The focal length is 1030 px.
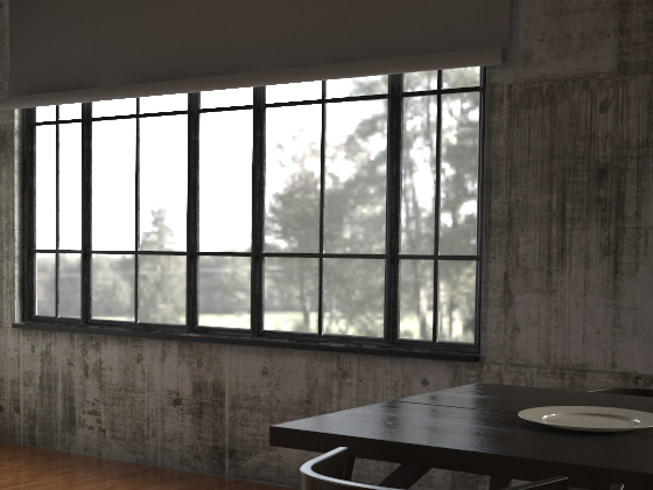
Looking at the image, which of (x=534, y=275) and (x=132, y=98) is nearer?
(x=534, y=275)

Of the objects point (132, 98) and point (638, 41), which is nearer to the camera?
point (638, 41)

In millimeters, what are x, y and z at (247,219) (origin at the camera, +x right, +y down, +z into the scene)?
(-555, -174, 7399)

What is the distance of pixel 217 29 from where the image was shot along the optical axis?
24.3ft

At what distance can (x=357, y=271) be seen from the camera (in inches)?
270

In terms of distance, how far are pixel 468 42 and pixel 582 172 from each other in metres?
1.07

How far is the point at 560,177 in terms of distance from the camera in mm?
5945

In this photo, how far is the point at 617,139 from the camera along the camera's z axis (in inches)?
227

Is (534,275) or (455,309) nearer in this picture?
(534,275)

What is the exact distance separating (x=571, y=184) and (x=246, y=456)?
3009 mm

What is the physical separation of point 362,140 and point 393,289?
1.01 meters

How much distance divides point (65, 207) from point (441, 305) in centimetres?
351

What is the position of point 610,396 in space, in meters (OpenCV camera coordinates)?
(1.24, 0.66, 4.42)

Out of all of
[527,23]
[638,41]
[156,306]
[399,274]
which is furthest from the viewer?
[156,306]

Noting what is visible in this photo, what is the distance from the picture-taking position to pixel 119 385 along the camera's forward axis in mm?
7962

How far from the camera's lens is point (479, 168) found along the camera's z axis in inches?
250

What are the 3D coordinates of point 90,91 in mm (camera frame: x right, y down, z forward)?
(-1767, -1144, 7969)

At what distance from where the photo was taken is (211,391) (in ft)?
24.4

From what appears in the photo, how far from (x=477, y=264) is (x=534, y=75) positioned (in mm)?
1181

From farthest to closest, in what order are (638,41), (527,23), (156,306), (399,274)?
(156,306) → (399,274) → (527,23) → (638,41)

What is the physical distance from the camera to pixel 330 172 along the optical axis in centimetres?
700

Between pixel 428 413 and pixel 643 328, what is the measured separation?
2.25 metres

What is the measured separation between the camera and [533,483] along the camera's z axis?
272 centimetres
